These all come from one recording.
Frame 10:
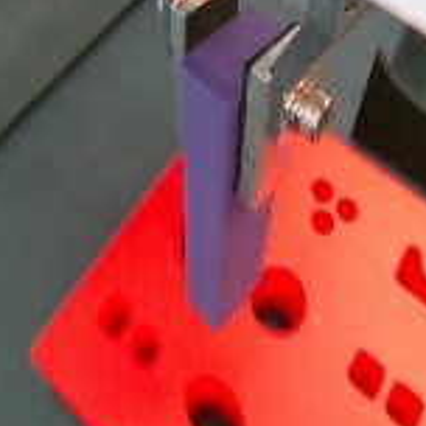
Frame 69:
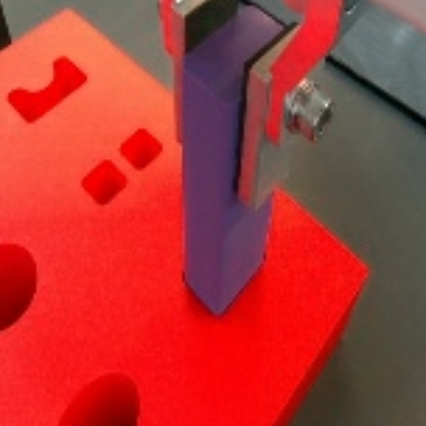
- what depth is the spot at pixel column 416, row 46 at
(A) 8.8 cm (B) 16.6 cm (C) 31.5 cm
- C
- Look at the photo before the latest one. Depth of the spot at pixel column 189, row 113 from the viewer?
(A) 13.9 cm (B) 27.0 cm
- A
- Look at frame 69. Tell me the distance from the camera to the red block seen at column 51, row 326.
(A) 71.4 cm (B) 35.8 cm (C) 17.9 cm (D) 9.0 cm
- C
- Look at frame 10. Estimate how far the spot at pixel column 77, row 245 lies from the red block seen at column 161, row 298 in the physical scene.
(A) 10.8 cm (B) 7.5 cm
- A
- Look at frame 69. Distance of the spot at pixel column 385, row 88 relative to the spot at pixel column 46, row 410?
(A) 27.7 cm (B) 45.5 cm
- A
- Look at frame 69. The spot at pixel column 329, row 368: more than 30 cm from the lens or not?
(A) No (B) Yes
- A
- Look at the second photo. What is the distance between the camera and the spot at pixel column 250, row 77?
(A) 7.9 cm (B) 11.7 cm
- B
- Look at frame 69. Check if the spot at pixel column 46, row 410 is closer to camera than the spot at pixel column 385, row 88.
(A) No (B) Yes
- B
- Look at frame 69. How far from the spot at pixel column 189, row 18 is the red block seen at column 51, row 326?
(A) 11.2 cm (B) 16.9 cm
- A
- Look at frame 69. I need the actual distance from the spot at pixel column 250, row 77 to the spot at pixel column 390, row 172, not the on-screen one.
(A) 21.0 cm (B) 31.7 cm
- A
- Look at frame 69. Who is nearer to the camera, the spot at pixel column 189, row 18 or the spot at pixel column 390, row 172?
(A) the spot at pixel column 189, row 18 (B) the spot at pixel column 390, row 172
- A
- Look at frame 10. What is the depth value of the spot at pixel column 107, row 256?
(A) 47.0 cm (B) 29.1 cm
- B
